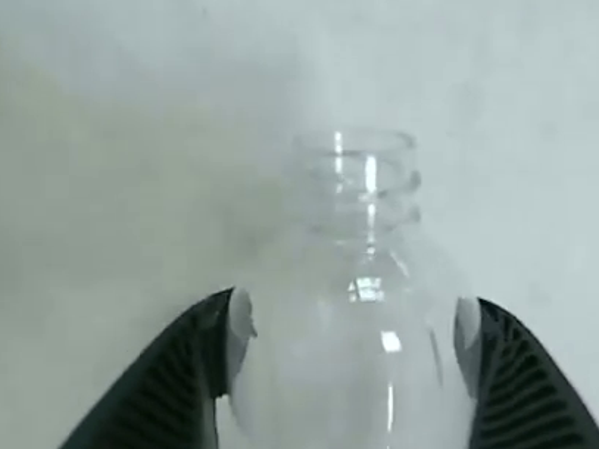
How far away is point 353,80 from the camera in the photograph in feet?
0.433

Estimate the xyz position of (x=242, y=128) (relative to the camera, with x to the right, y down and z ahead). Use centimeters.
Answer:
(-1.1, -1.9, 13.4)

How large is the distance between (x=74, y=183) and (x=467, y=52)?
0.082m

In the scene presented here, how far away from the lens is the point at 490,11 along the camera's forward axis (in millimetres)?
130

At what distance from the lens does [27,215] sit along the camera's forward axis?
0.450ft

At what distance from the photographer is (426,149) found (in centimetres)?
13.6

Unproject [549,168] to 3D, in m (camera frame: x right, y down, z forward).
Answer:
(0.053, -0.012, 0.138)

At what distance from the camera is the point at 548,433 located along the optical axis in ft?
0.306

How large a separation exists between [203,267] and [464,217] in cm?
5.6

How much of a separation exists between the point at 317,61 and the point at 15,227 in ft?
0.223

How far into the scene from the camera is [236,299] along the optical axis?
0.134 meters

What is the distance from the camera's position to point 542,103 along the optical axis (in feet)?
0.442

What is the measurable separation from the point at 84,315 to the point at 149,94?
0.157 feet

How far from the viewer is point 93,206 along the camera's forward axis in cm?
13.7

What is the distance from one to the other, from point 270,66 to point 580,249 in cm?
7.8

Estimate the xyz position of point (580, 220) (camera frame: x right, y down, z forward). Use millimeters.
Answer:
(62, -1, 141)

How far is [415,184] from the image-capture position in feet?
0.443

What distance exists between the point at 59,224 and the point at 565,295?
0.109 meters
